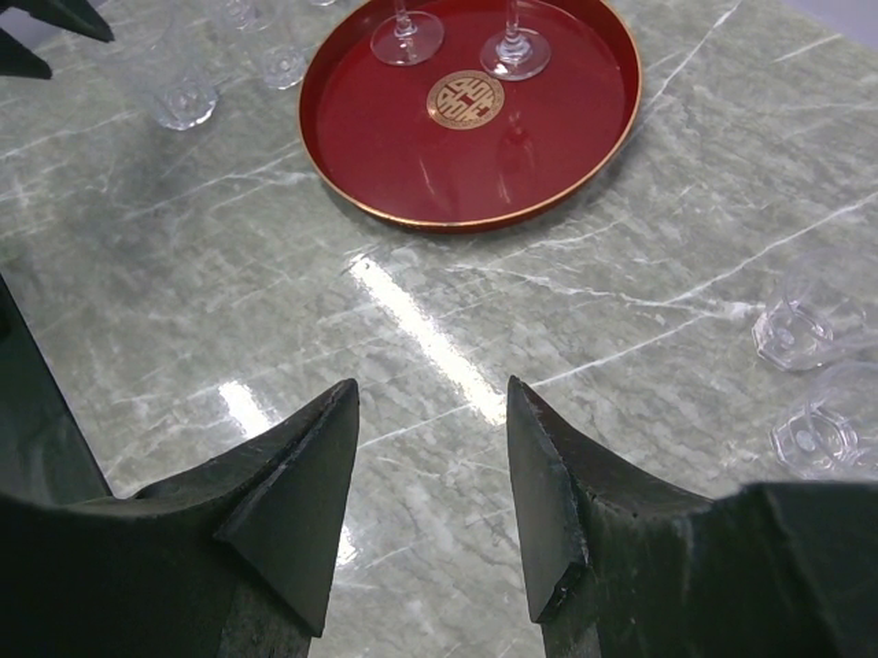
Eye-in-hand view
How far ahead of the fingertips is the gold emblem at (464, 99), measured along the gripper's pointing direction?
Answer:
Around 39.3 centimeters to go.
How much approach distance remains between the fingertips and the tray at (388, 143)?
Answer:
The tray at (388, 143): 35.3 centimeters.
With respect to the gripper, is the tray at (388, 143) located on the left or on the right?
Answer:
Left, I think.
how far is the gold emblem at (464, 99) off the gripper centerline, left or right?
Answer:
Roughly 1.6 centimeters right.
